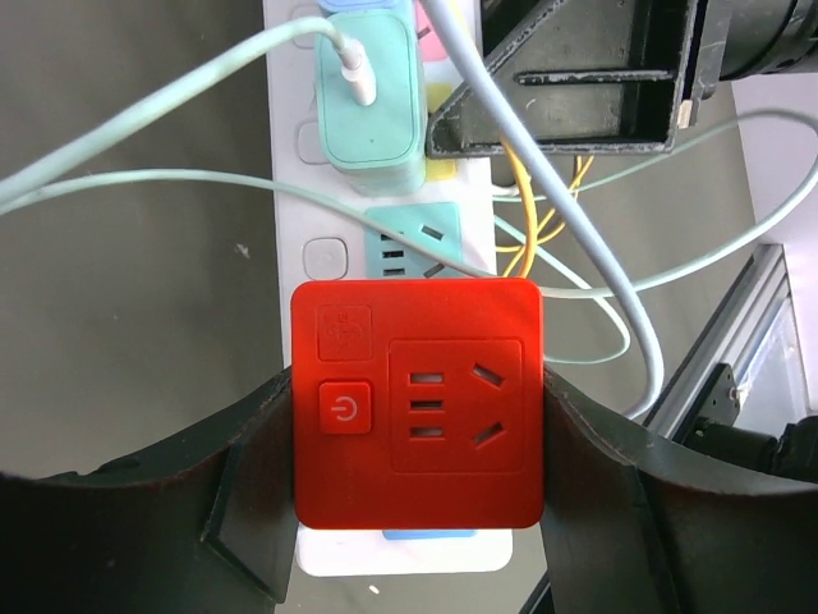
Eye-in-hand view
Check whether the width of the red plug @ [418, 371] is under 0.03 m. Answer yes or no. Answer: no
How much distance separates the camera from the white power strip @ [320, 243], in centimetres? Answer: 17 cm
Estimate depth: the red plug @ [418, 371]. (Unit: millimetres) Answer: 113 mm
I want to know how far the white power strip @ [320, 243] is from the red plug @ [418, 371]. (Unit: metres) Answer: 0.07 m
